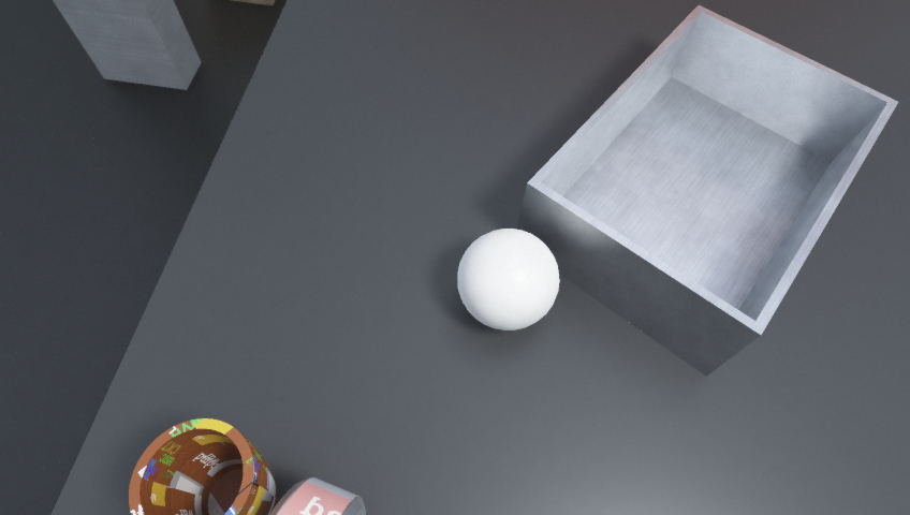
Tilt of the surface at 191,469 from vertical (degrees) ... 6 degrees
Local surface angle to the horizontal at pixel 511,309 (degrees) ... 62 degrees
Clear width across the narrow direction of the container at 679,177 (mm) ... 149 mm
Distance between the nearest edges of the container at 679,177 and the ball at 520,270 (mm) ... 11 mm
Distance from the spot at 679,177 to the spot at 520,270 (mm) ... 194 mm
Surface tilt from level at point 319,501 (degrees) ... 49 degrees
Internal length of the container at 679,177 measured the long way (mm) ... 224 mm
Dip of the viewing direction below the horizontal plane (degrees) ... 60 degrees
